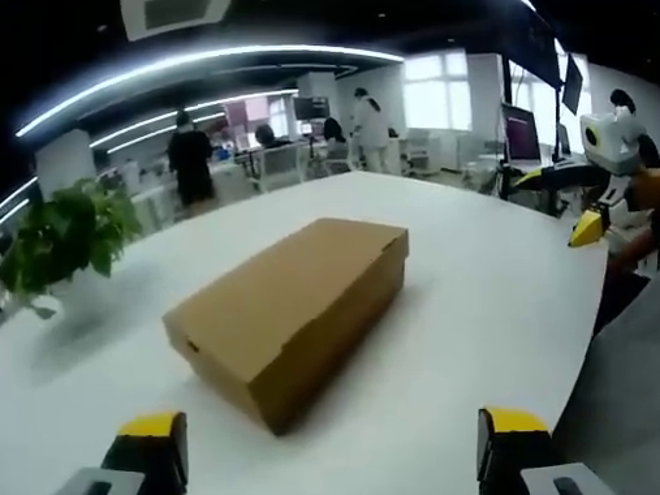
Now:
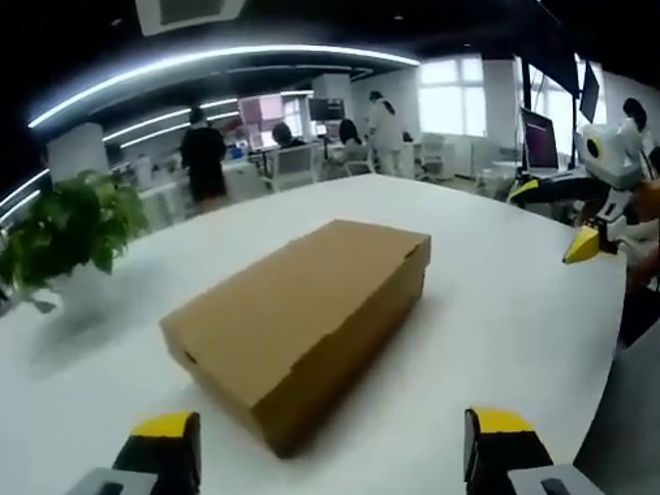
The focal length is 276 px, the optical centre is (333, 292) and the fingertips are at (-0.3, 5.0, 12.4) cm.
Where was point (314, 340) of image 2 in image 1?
[301, 323]
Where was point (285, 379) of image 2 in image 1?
[277, 357]
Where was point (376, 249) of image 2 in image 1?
[357, 243]
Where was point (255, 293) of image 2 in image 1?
[247, 289]
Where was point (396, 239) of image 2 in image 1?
[377, 233]
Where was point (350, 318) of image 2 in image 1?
[334, 304]
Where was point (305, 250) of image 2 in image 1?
[291, 248]
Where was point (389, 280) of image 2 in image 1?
[368, 271]
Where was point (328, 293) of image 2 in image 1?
[313, 285]
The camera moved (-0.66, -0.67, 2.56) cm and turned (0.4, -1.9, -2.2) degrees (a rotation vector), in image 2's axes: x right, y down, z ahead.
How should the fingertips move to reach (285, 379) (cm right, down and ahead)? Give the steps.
Match in image 1: (277, 357)
Lens distortion: too large to triangulate
Depth ≈ 17.3 cm
Right of the camera ≈ -3.2 cm
Down from the camera ≈ 5.7 cm
From the fingertips = (right, down, depth) - fingertips = (-3.2, 5.7, 17.3) - (-0.3, 5.0, 12.4) = (-2.9, 0.7, 4.9) cm
If I closed now, would that point be between the fingertips? no
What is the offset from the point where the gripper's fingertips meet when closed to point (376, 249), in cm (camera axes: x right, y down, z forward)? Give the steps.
Match in image 1: (357, 243)
Lens distortion: small
Without the rotation = (357, 243) rotated by (-0.4, 1.9, 2.2) degrees = (368, 246)
Shift in x = 368 - 376 = -8 px, too small to triangulate
Depth ≈ 31.8 cm
Right of the camera ≈ 5.1 cm
Down from the camera ≈ -5.0 cm
From the fingertips = (right, down, depth) - fingertips = (5.1, -5.0, 31.8) - (-0.3, 5.0, 12.4) = (5.4, -10.0, 19.4) cm
If I closed now, would that point be between the fingertips? no
